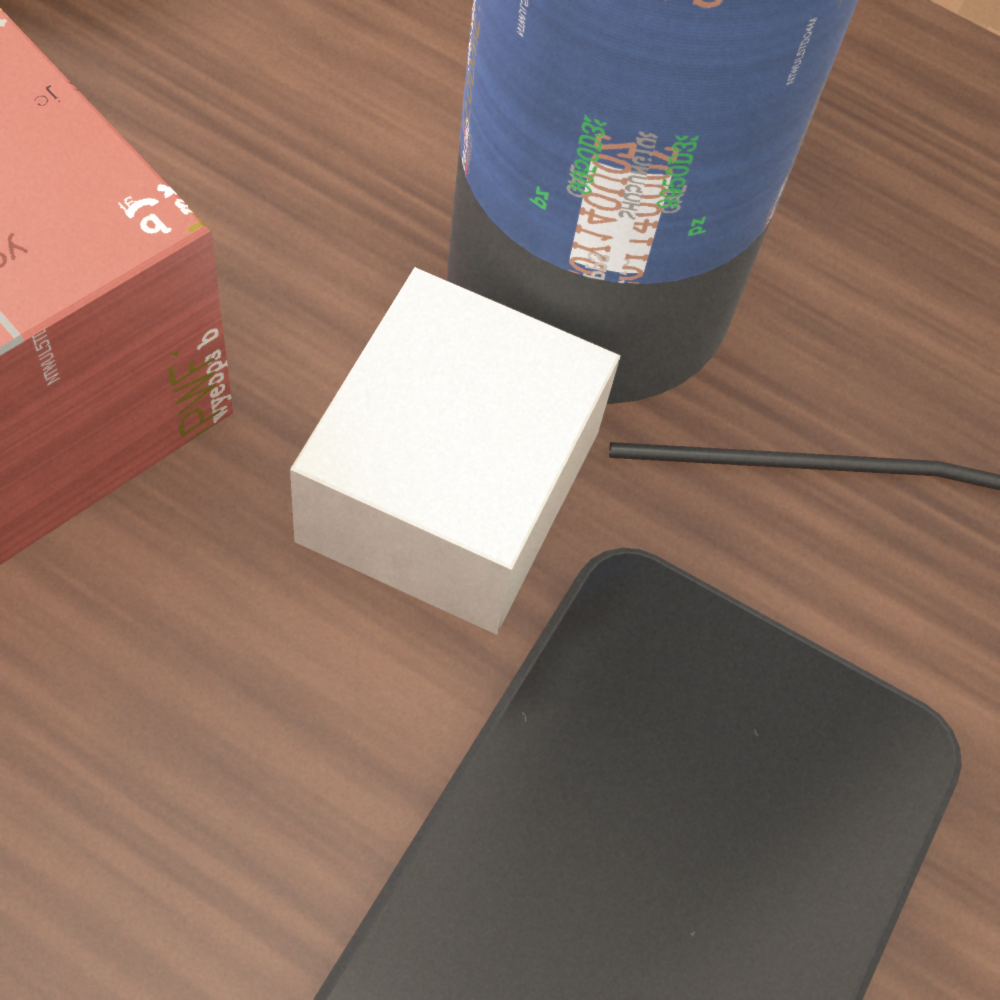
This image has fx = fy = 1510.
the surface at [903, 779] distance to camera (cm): 25.9
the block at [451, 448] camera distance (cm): 25.8
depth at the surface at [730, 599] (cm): 27.3
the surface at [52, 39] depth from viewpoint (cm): 33.1
